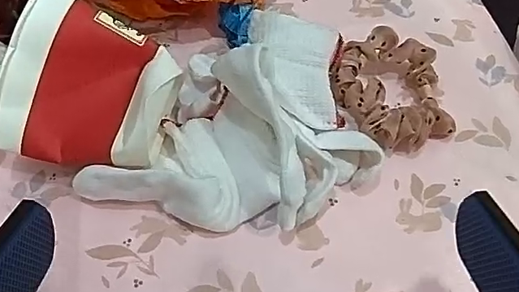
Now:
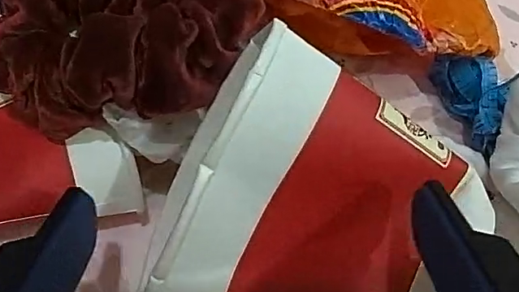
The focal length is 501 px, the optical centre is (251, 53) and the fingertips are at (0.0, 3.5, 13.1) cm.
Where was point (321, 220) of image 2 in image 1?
[70, 78]
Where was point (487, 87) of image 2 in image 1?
[242, 22]
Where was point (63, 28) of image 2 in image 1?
out of view
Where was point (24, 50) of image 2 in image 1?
out of view
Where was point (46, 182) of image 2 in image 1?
out of view
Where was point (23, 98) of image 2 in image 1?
out of view
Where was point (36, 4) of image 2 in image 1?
out of view
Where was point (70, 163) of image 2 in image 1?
out of view
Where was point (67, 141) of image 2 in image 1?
out of view
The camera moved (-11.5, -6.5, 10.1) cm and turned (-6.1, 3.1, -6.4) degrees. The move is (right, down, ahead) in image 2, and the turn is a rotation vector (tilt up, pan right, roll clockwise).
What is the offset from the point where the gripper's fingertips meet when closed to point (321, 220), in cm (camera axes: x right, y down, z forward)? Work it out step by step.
Same point in image 1: (70, 78)
Lens distortion: small
Without the rotation = (70, 78) rotated by (6.1, -3.1, 6.4) degrees = (40, 2)
Shift in x = 40 - 321 = -281 px
Pixels from centre = 40 - 251 = -211 px
Depth = (focal length · move right - pixels from centre · move ahead) / shift = (501 · (-11.5) - (-211) · 10.1) / (-281) = (-5761.5 - (-2131.1)) / (-281) = -3630.4 / (-281) = 12.9 cm
Right of the camera ≈ 1.9 cm
Down from the camera ≈ 4.5 cm
From the fingertips = (right, down, depth) - fingertips = (1.9, 4.5, 12.9) - (0.0, 3.5, 13.1) = (1.9, 1.0, -0.2) cm
Would the fingertips close on that exact spot? yes
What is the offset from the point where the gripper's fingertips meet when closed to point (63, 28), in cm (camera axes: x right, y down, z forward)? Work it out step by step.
Same point in image 1: out of view, so can't triangulate
Estimated depth ≈ 14.5 cm
Right of the camera ≈ -5.7 cm
Down from the camera ≈ -0.7 cm
From the fingertips = (right, down, depth) - fingertips = (-5.7, -0.7, 14.5) - (0.0, 3.5, 13.1) = (-5.7, -4.2, 1.4) cm
Would the fingertips close on that exact spot? no
